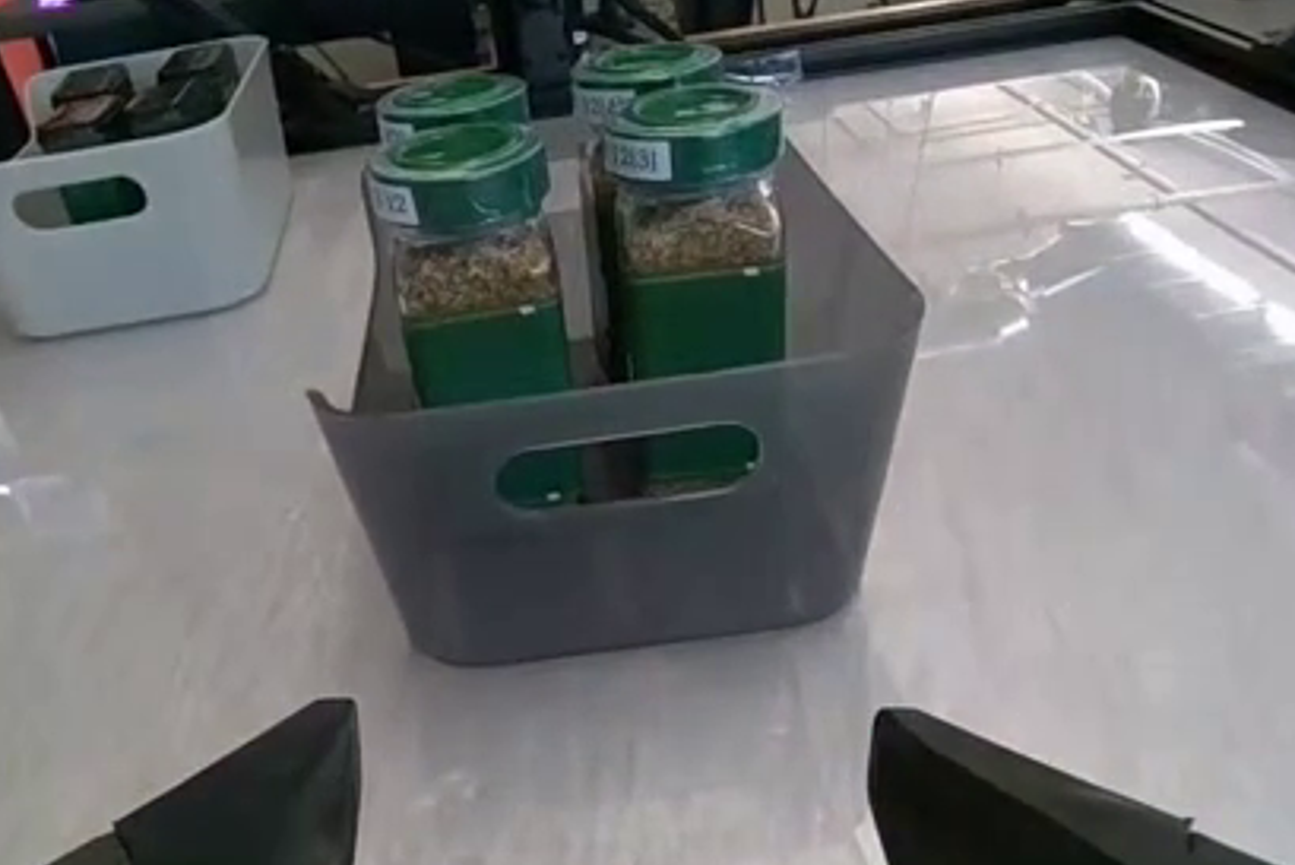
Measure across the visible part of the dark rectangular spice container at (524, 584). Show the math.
Real size ≈ 12.8 cm
Edge pixels: (360, 517), (915, 349)
Size in pixels = √((915 - 360)² + (517 - 349)²) = 580 px
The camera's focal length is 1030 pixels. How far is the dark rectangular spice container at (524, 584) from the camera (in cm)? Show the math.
Depth = focal length · real size / size in pixels = 1030 · 12.8 / 580 = 22.7 cm
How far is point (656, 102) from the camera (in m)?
0.267
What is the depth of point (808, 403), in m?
0.221
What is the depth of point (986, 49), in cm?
68.4
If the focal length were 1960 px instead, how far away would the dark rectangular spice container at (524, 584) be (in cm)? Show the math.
Depth = focal length · real size / size in pixels = 1960 · 12.8 / 580 = 43.3 cm
